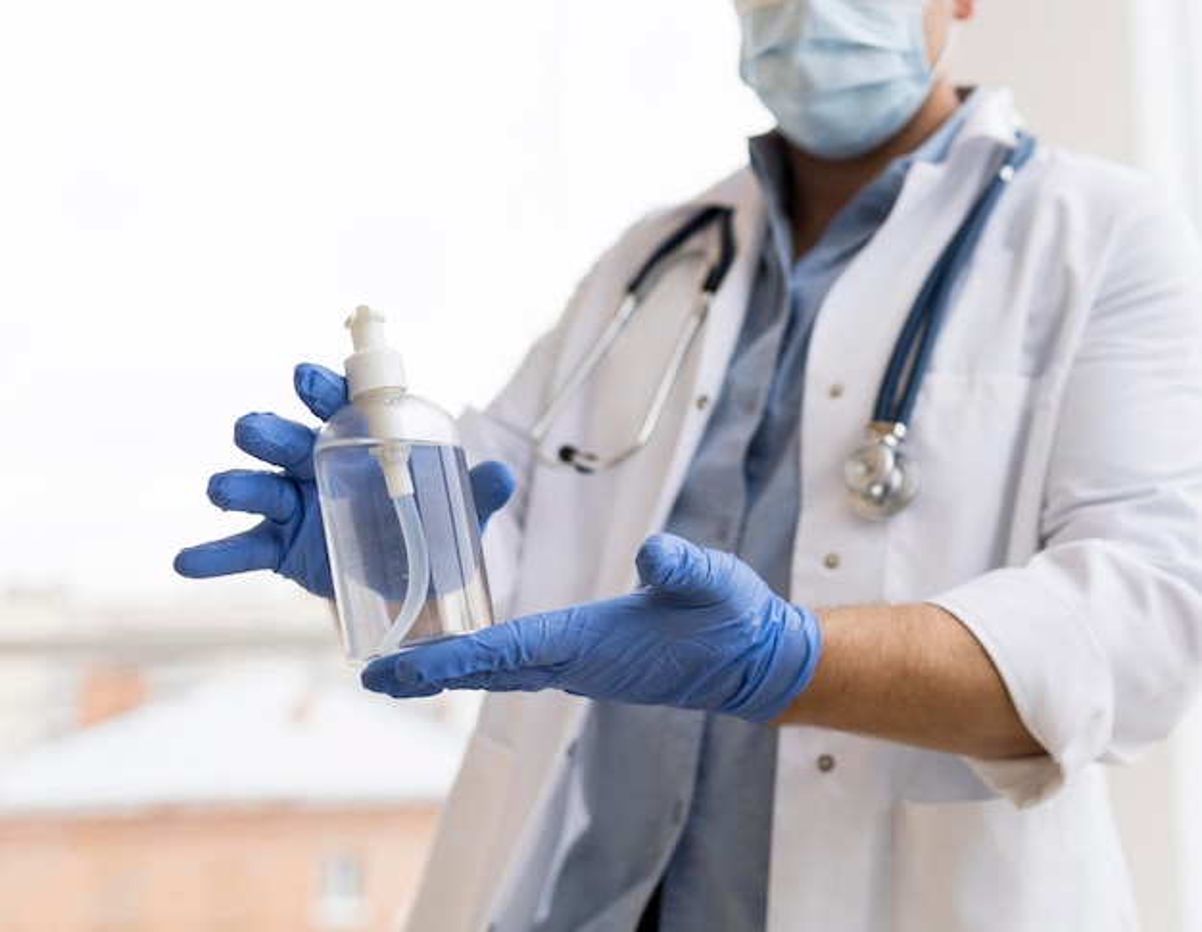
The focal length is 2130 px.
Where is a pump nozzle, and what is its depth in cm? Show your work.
Location: (379, 392)
Edge pixels: (360, 306), (400, 494)
Apparent span = sqrt((400 - 360)^2 + (494 - 306)^2) = 192 px
Actual span: about 9.3 cm
Distance = focal length * actual span / apparent span = 2130 * 9.3 / 192 = 103.2 cm
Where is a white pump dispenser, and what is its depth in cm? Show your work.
Location: (417, 502)
Edge pixels: (363, 310), (417, 640)
Apparent span = sqrt((417 - 363)^2 + (640 - 310)^2) = 334 px
Actual span: about 16.3 cm
Distance = focal length * actual span / apparent span = 2130 * 16.3 / 334 = 103.9 cm
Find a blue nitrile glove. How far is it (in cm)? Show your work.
Location: (636, 642)
Edge pixels: (363, 673), (820, 631)
Apparent span = sqrt((820 - 363)^2 + (673 - 631)^2) = 459 px
Actual span: about 21.8 cm
Distance = focal length * actual span / apparent span = 2130 * 21.8 / 459 = 101.2 cm
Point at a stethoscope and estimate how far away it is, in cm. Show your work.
Location: (899, 385)
Edge pixels: (538, 419), (941, 323)
Apparent span = sqrt((941 - 538)^2 + (419 - 323)^2) = 414 px
Actual span: about 24.5 cm
Distance = focal length * actual span / apparent span = 2130 * 24.5 / 414 = 126.1 cm
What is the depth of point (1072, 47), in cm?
168.1
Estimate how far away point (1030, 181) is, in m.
1.344
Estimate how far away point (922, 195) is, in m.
1.352
